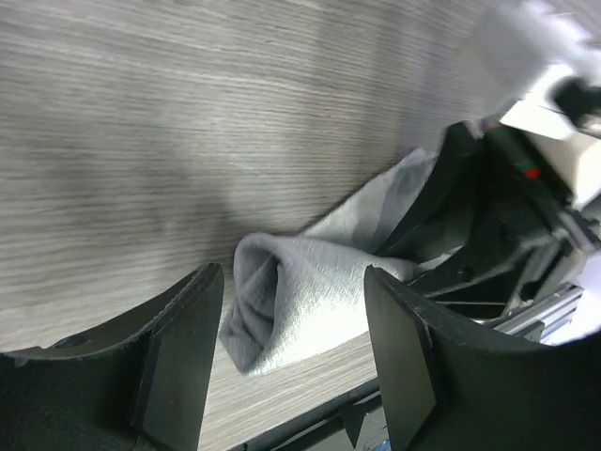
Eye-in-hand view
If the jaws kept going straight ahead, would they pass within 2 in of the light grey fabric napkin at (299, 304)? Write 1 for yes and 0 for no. 1
